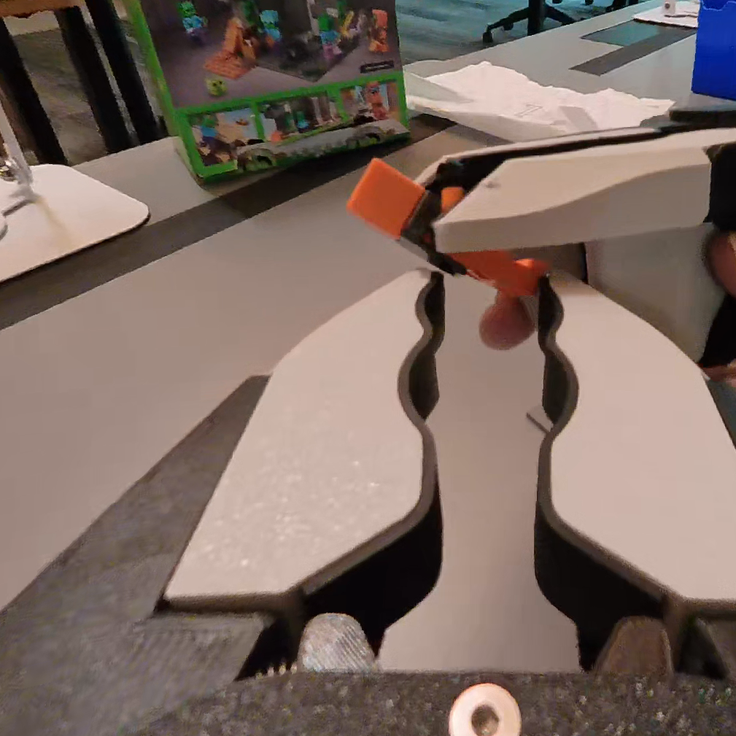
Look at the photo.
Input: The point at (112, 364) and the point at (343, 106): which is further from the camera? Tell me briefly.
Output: The point at (343, 106), I'd say.
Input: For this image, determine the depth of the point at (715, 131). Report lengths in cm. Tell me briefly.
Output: About 12 cm.
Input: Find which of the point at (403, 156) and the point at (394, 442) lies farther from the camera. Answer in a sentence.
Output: It would be the point at (403, 156).
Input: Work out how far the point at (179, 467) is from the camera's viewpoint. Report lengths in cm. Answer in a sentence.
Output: It's 9 cm away.
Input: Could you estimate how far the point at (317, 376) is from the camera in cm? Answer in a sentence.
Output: The camera is 10 cm from the point at (317, 376).
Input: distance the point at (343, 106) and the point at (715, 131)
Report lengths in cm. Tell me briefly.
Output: Looks like 43 cm.
